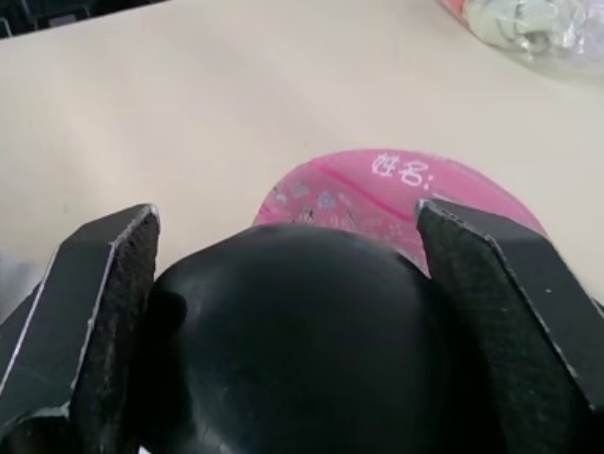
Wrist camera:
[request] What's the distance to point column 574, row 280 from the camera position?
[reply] 2.8in
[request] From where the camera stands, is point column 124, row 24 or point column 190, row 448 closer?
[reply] Point column 190, row 448
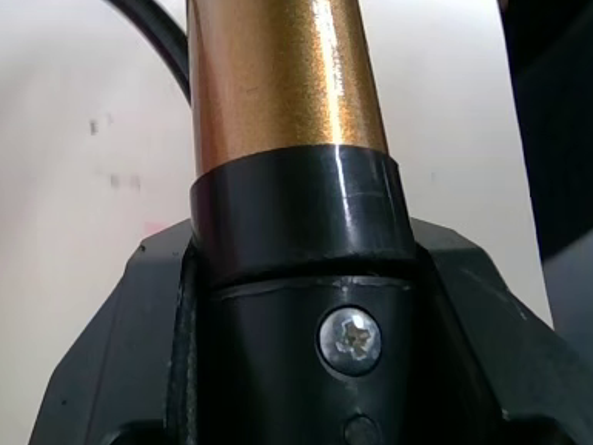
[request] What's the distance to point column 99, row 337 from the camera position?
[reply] 2.6in
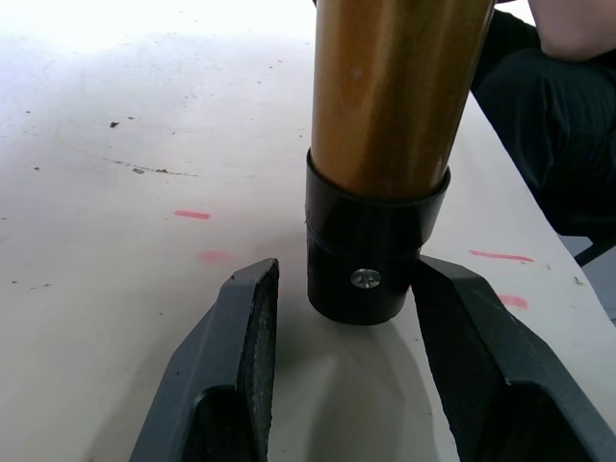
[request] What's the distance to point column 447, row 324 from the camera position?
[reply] 2.9in
